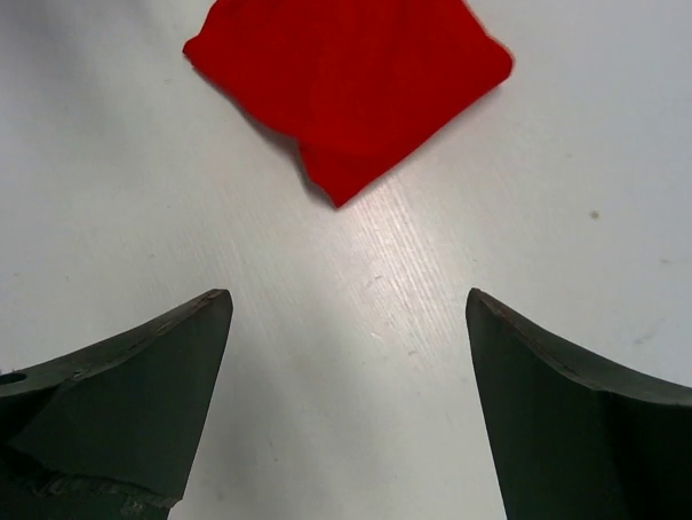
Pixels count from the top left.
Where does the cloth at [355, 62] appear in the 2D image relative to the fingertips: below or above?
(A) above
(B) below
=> (A) above
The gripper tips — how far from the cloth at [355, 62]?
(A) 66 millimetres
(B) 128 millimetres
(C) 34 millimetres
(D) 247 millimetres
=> (D) 247 millimetres
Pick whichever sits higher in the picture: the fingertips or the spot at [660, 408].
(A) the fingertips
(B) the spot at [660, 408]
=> (A) the fingertips
